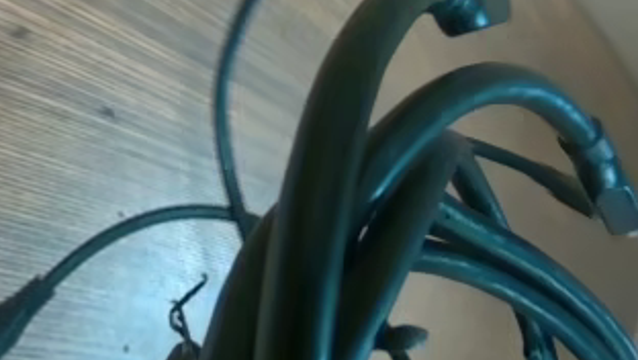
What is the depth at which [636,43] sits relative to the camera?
0.69 meters

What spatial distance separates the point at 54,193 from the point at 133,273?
0.06 metres

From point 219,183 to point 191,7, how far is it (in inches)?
3.47

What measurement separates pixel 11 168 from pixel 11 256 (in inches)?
1.40

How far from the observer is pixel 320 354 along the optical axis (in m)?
0.07

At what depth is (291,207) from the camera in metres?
0.07

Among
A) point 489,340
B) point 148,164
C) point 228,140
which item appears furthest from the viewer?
point 489,340

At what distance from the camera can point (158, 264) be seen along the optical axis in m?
0.31

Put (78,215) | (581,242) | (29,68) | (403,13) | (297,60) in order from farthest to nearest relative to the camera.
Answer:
1. (581,242)
2. (297,60)
3. (78,215)
4. (29,68)
5. (403,13)

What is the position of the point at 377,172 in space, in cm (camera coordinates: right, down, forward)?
(0.7, -0.1, 8.1)

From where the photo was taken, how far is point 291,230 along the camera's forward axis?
0.07 metres

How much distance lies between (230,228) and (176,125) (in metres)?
0.06

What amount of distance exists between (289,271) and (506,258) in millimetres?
57

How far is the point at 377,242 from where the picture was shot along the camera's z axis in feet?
0.26

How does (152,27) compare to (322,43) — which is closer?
(152,27)

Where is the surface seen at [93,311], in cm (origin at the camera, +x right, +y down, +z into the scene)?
(-10.0, 5.8, 28.7)

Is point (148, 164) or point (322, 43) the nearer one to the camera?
point (148, 164)

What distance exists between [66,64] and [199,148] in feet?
0.26

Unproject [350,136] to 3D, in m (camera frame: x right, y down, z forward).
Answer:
(0.003, -0.005, 0.074)

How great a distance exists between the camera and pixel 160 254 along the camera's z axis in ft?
1.02

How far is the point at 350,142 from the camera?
74 millimetres

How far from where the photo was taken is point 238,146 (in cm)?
34.0

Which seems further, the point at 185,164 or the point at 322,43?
the point at 322,43
